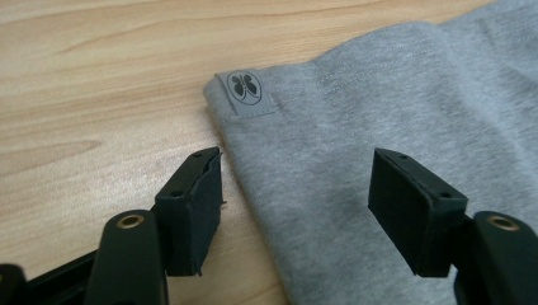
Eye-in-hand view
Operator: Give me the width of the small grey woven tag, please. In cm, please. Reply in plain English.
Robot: 1.5 centimetres wide.
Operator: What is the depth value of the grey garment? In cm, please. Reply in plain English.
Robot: Estimated at 14.2 centimetres.
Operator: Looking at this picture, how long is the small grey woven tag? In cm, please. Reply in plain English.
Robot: I'd put the small grey woven tag at 2.2 centimetres.
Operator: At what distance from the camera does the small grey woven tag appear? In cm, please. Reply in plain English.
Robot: Estimated at 11.8 centimetres.
